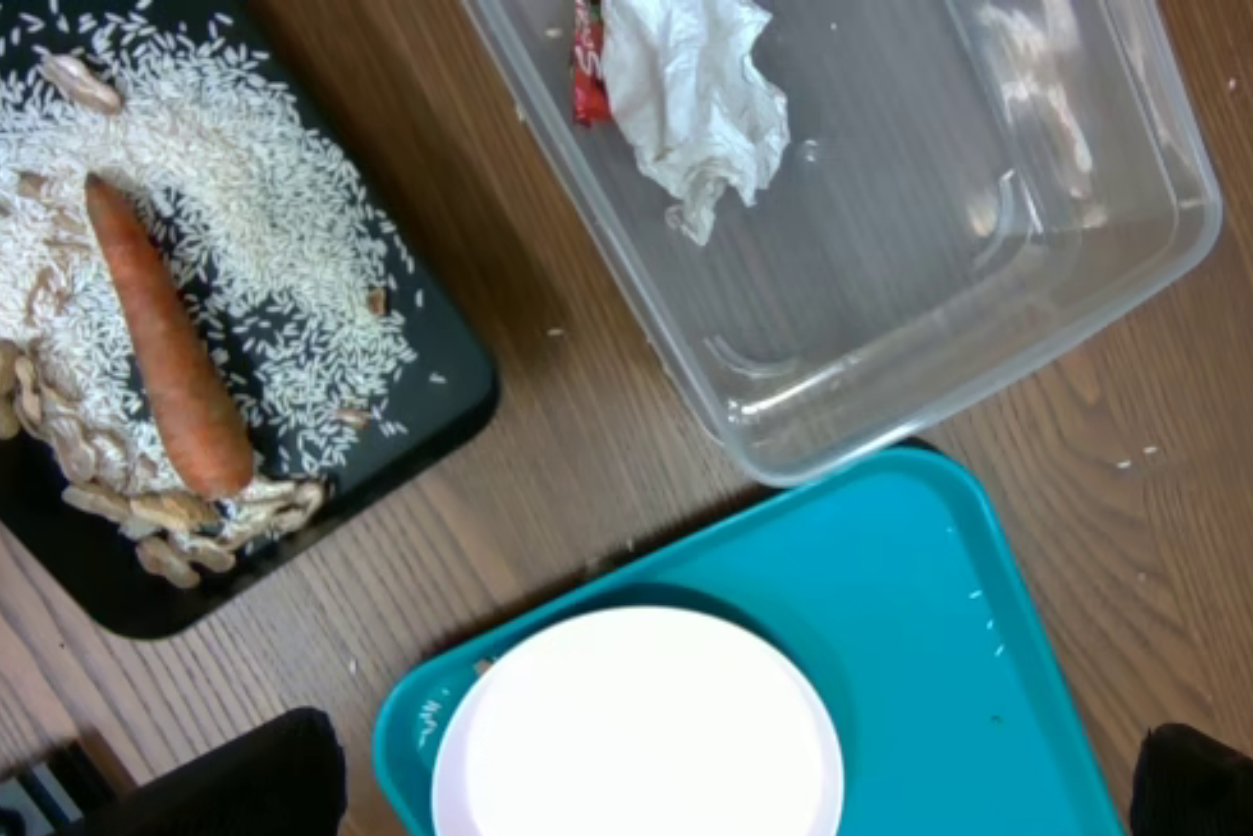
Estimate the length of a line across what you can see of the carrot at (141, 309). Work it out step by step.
Actual size ≈ 12.2 cm
Endpoints: (87, 201), (233, 493)
Size in pixels = √((233 − 87)² + (493 − 201)²) = 326 px
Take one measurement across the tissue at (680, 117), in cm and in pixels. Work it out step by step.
Actual size ≈ 6.2 cm
Endpoints: (620, 128), (784, 99)
Size in pixels = √((784 − 620)² + (128 − 99)²) = 167 px
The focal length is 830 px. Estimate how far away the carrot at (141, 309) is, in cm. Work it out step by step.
Distance from the camera = focal length × actual size / size in pixels = 830 × 12.2 / 326 = 31.1 cm
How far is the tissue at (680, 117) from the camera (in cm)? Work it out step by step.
Distance from the camera = focal length × actual size / size in pixels = 830 × 6.2 / 167 = 30.8 cm
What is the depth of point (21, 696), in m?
0.356
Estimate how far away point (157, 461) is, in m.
0.339
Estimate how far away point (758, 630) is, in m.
0.391
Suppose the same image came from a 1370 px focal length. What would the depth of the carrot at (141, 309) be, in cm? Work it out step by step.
Distance from the camera = focal length × actual size / size in pixels = 1370 × 12.2 / 326 = 51.3 cm
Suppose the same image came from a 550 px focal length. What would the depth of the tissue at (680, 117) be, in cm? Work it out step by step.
Distance from the camera = focal length × actual size / size in pixels = 550 × 6.2 / 167 = 20.4 cm
